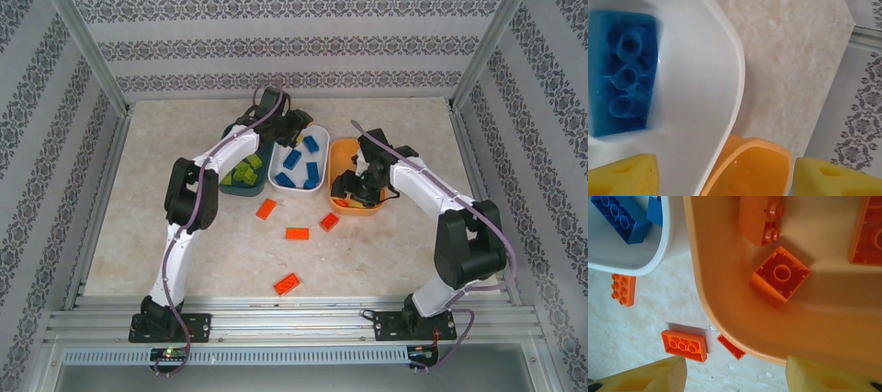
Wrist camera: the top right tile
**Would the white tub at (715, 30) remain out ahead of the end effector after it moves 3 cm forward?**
Yep

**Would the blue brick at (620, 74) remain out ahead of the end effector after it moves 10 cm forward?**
Nope

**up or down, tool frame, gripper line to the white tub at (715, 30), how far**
Up by 2.1 cm

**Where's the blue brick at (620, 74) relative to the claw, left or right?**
Left

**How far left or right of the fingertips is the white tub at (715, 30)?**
Left by 0.6 cm

